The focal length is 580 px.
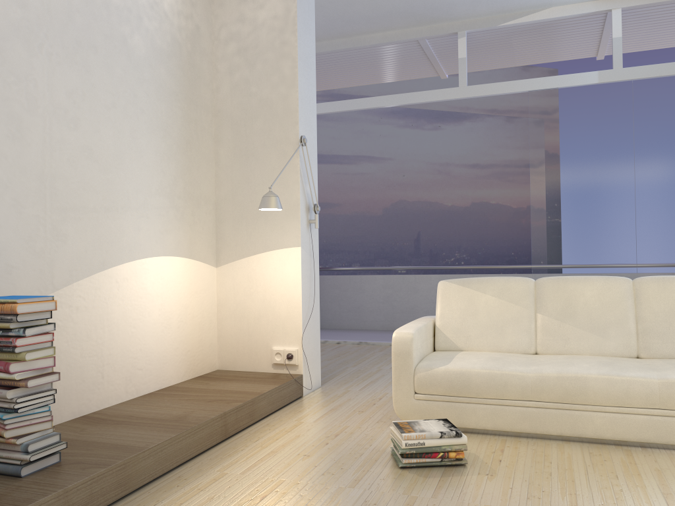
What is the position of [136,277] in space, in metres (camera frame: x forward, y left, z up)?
(3.62, 1.24, -0.15)

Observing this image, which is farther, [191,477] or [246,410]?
[246,410]

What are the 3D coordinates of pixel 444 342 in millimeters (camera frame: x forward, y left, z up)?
(3866, -708, -595)

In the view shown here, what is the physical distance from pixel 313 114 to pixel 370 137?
7.02 meters

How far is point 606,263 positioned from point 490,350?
2833 mm

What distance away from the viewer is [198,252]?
4256mm

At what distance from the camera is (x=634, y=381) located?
9.81ft

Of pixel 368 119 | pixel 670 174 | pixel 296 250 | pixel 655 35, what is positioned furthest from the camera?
pixel 368 119

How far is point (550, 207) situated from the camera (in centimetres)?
611

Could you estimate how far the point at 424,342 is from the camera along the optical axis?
3669 mm

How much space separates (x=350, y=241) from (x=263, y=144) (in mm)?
6933

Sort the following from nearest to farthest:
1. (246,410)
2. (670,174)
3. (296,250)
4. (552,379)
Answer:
1. (552,379)
2. (246,410)
3. (296,250)
4. (670,174)

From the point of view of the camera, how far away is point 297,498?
2428 millimetres

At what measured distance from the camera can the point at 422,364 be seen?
3.42 metres

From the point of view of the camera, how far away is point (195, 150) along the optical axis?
13.9ft

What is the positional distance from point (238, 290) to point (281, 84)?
61.7 inches

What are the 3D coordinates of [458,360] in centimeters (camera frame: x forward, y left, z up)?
(346, -72, -63)

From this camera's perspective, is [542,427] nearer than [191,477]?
No

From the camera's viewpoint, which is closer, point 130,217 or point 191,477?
point 191,477

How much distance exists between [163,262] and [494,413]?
7.47 ft

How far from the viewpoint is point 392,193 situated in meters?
11.5

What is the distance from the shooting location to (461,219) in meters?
12.1

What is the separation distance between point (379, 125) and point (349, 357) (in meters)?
6.63
